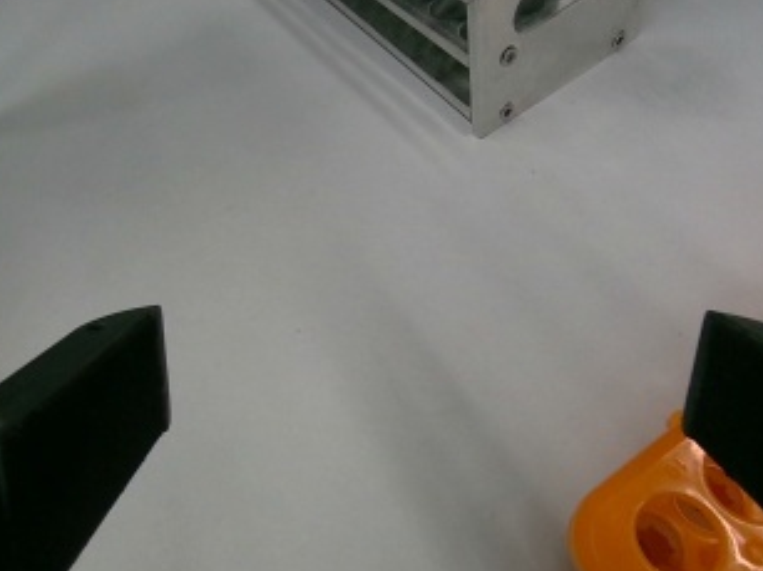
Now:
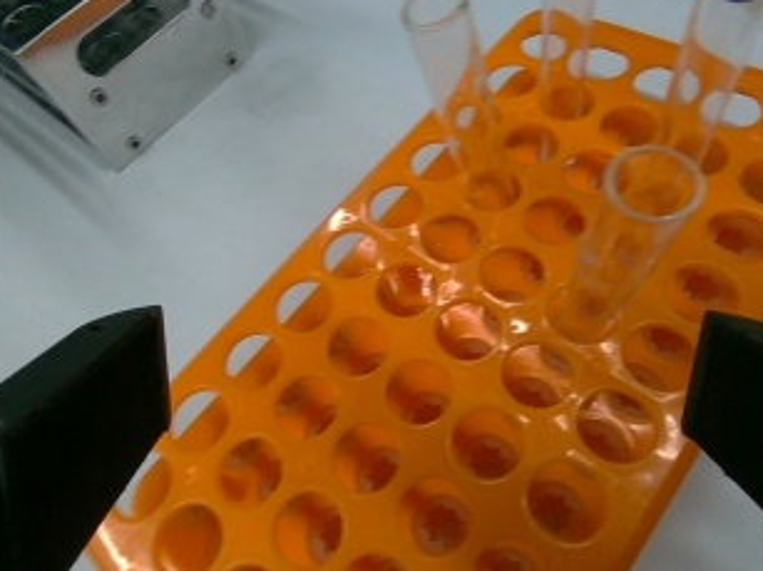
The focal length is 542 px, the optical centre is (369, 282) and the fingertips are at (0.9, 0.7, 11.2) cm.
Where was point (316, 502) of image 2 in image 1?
out of view
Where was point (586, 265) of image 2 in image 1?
out of view
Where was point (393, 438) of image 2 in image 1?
out of view
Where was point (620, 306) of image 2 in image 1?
out of view
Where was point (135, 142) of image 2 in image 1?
[508, 110]
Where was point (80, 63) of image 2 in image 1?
[514, 16]
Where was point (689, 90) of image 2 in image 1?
out of view
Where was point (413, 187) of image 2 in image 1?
out of view
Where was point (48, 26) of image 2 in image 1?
out of view
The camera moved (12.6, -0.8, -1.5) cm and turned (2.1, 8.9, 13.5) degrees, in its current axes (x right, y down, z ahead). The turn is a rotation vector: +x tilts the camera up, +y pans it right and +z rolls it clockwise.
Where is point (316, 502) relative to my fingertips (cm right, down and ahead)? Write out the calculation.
Match in image 1: out of view, so can't triangulate
Depth by eye ≈ 13.9 cm
Right of the camera = (x - centre x) × depth / focal length = (316 - 369) × 13.9 / 542 = -1.4 cm
Down from the camera = (y - centre y) × depth / focal length = (502 - 282) × 13.9 / 542 = 5.6 cm
From the fingertips = (right, down, depth) - fingertips = (-1.4, 5.6, 13.9) - (0.9, 0.7, 11.2) = (-2.3, 4.9, 2.7) cm
Between the fingers? no
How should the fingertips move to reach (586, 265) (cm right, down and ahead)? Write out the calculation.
Match in image 1: out of view, so can't triangulate
Depth by eye ≈ 11.4 cm
Right of the camera = (x - centre x) × depth / focal length = (586 - 369) × 11.4 / 542 = 4.6 cm
Down from the camera = (y - centre y) × depth / focal length = (265 - 282) × 11.4 / 542 = -0.4 cm
From the fingertips = (right, down, depth) - fingertips = (4.6, -0.4, 11.4) - (0.9, 0.7, 11.2) = (3.7, -1.1, 0.2) cm
Between the fingers? maybe
